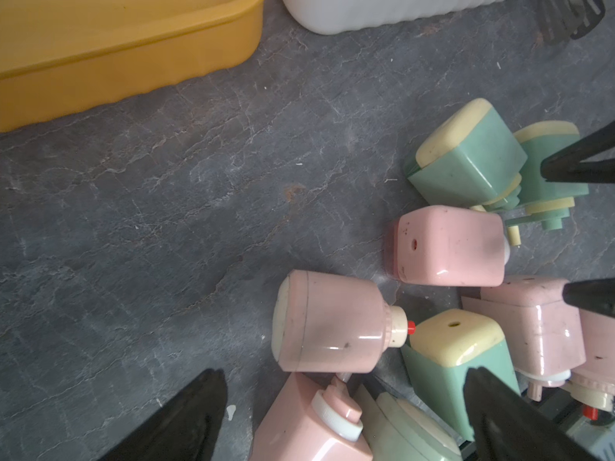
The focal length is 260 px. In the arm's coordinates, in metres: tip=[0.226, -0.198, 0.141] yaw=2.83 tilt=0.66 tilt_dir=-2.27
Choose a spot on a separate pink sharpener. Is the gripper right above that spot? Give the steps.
Separate pink sharpener: at (447, 247)
Spot straight below the gripper: (319, 345)
Offset right in the image ≈ 0.090 m
Offset up in the image ≈ 0.051 m
Image right, in the arm's axes = (cos(yaw), sin(yaw)) = (cos(2.83), sin(2.83)) = (-0.952, 0.307)
Image up, in the arm's axes = (-sin(yaw), cos(yaw)) = (-0.307, -0.952)
Move = offset right * image right + offset up * image up = 0.090 * (-0.952, 0.307) + 0.051 * (-0.307, -0.952) = (-0.101, -0.021) m
Target = tip + move = (0.226, -0.198) + (-0.101, -0.021) = (0.125, -0.219) m
Distance to move = sqrt((-0.101)^2 + (-0.021)^2) = 0.103 m
Lined up (within 0.02 m)? 0.103 >= 0.02, so no
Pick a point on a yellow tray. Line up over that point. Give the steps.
Yellow tray: at (67, 56)
Spot straight below the gripper: (319, 345)
Offset right in the image ≈ -0.134 m
Offset up in the image ≈ 0.144 m
Image right, in the arm's axes = (cos(yaw), sin(yaw)) = (cos(2.83), sin(2.83)) = (-0.952, 0.307)
Image up, in the arm's axes = (-sin(yaw), cos(yaw)) = (-0.307, -0.952)
Move = offset right * image right + offset up * image up = -0.134 * (-0.952, 0.307) + 0.144 * (-0.307, -0.952) = (0.083, -0.178) m
Target = tip + move = (0.226, -0.198) + (0.083, -0.178) = (0.309, -0.376) m
Distance to move = sqrt(0.083^2 + (-0.178)^2) = 0.196 m
Lined up before moving (within 0.02 m)? 0.196 >= 0.02, so no
